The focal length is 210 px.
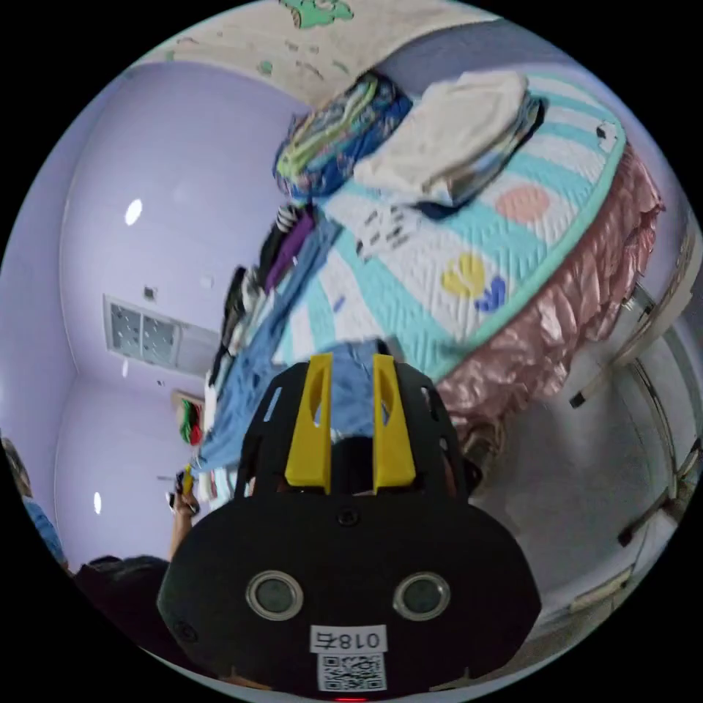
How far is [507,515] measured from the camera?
1.323ft

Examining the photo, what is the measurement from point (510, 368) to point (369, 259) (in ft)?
0.904

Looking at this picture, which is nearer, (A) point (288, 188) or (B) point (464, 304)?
(B) point (464, 304)

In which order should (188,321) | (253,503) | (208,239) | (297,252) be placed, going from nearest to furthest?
(253,503)
(297,252)
(208,239)
(188,321)

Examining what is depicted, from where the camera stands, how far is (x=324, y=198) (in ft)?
2.047

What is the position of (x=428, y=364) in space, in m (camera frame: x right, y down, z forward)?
(0.081, 0.006, 0.221)

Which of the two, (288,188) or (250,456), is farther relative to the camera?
(288,188)

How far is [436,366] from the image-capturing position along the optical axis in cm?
21.8

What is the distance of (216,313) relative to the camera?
1.577 metres

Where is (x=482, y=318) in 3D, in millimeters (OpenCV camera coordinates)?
(128, -40, 183)

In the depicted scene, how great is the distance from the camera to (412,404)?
0.084 m

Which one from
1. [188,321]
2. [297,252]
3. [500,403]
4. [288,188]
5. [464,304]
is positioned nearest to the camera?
[464,304]

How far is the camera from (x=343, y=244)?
16.26 inches

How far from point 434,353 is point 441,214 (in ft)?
0.560

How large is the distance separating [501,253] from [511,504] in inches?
26.23

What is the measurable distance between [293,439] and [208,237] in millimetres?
1706

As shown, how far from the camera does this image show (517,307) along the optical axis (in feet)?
0.533

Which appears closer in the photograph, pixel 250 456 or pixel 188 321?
pixel 250 456

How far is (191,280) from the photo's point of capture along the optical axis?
49.98 inches

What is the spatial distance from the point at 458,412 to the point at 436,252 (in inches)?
8.54

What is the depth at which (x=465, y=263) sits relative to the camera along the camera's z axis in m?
0.186

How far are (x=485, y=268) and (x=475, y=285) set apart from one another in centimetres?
2.2

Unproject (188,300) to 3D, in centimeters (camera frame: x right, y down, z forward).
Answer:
(-141.6, -49.2, 138.1)
